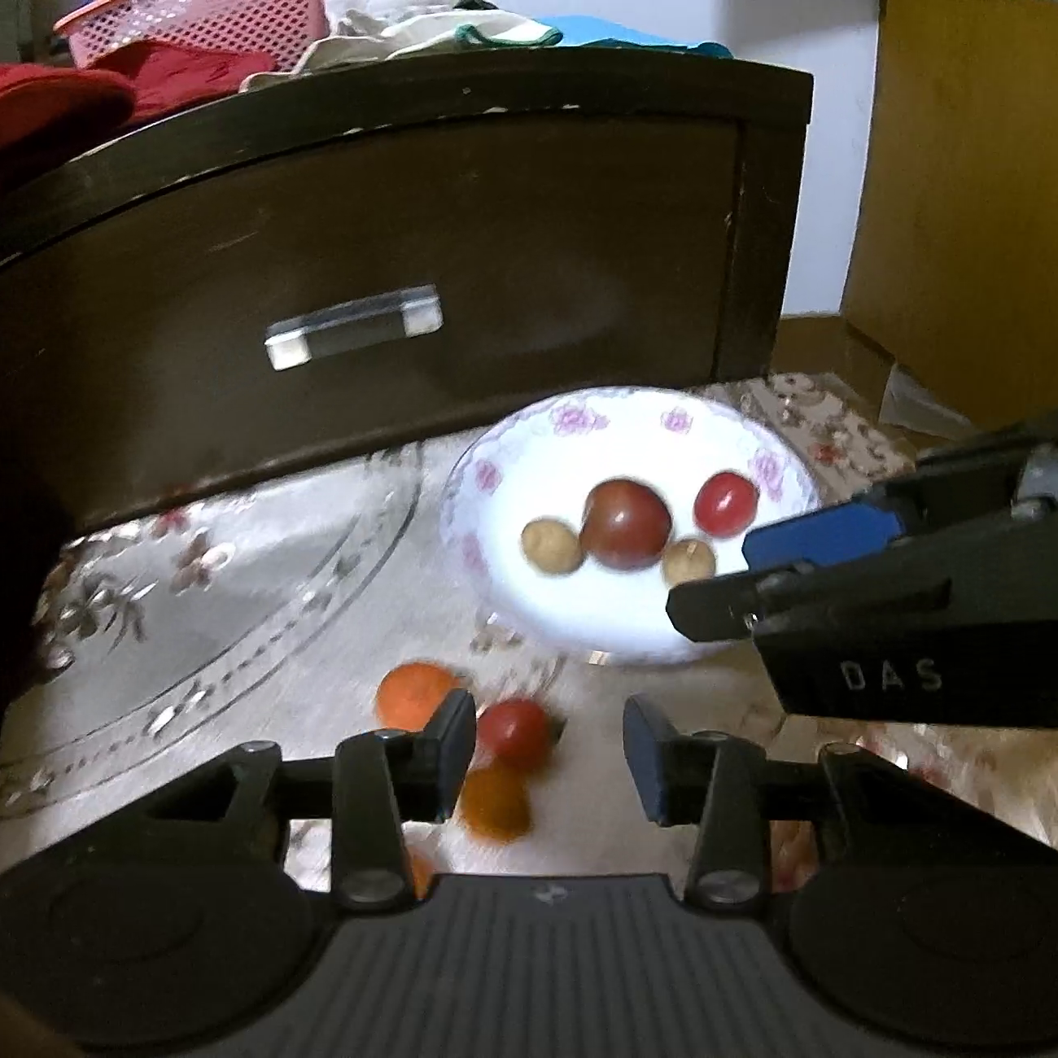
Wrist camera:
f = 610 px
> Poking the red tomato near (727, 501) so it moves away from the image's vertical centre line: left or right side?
Left.
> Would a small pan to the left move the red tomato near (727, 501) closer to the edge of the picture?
Yes.
